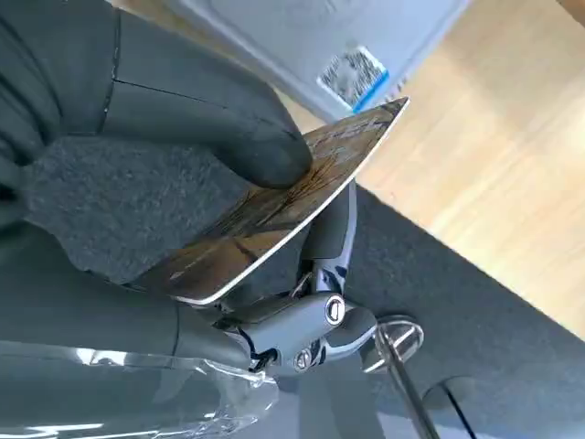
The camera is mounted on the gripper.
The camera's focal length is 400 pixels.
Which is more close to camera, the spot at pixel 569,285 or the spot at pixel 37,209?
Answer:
The spot at pixel 569,285
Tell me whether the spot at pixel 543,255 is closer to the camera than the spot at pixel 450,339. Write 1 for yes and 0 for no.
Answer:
1
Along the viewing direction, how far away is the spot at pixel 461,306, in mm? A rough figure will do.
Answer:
About 1494 mm
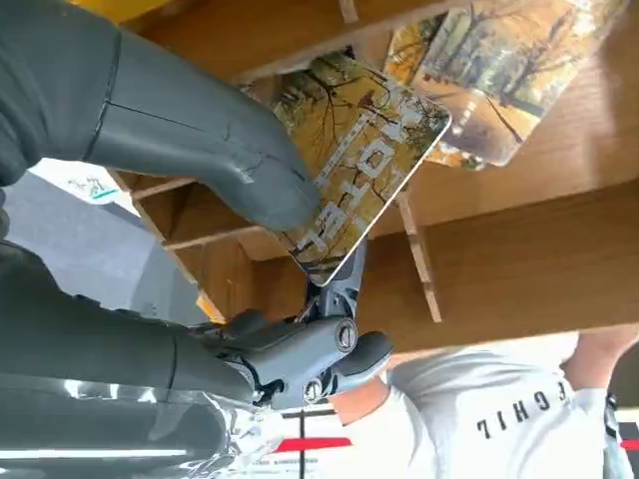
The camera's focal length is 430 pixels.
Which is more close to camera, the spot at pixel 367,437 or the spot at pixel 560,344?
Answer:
The spot at pixel 367,437
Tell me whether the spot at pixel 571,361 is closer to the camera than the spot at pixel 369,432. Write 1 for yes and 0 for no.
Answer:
0
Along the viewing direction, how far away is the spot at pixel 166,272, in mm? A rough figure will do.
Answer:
About 1322 mm
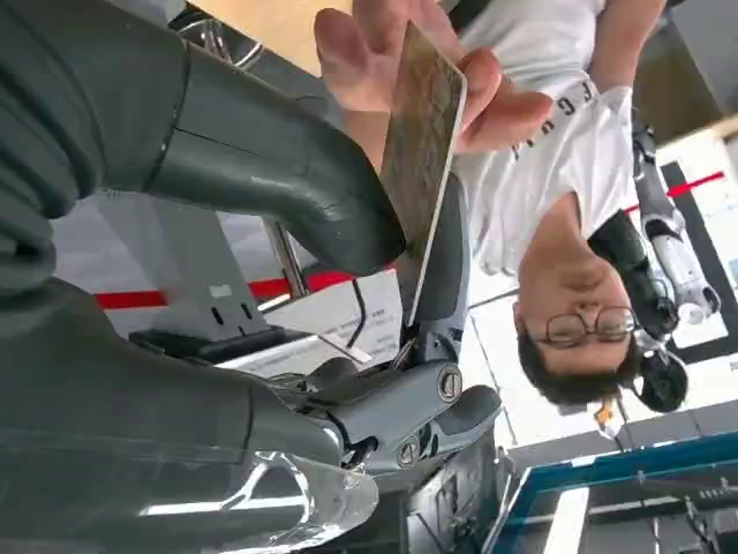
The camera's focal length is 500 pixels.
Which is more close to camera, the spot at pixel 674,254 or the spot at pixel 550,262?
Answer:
The spot at pixel 550,262
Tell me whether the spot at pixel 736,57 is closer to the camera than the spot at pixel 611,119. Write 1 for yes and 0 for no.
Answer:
0
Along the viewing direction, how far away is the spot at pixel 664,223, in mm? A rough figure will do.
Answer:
About 1524 mm
